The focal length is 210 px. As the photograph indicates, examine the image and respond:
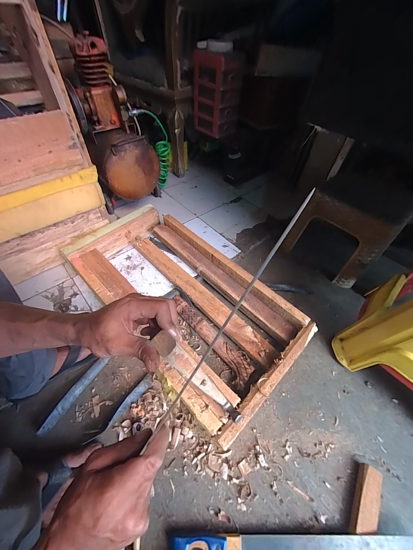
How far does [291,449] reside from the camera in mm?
481

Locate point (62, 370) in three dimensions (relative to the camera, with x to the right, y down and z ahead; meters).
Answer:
(-0.377, 0.248, 0.533)

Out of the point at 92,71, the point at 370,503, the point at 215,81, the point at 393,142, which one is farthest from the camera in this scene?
the point at 393,142

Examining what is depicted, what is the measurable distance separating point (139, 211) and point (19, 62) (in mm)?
465

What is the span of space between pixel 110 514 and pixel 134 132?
1004 mm

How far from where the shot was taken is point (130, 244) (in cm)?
83.7

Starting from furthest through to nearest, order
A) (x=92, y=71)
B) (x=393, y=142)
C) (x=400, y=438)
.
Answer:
(x=393, y=142)
(x=92, y=71)
(x=400, y=438)

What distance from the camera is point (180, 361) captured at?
0.249 m

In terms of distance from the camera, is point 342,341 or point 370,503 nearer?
point 370,503

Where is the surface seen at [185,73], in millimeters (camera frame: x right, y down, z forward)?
(-86, -798, 857)

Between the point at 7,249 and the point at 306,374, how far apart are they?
3.115 ft

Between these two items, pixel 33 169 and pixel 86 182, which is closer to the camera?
pixel 33 169

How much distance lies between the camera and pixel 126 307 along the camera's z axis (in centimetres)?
24.6

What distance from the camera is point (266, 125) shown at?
949 millimetres

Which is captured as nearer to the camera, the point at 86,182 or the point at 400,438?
the point at 400,438

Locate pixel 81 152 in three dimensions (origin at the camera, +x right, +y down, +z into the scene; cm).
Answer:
(-36.7, -35.6, 61.4)

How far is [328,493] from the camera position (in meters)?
0.440

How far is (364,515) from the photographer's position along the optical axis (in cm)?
41.1

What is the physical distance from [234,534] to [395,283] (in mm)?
687

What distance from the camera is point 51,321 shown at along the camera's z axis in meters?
0.272

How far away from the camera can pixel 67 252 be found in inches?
26.89

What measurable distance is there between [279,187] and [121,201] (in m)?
0.751

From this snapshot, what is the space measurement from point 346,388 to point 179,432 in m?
0.451
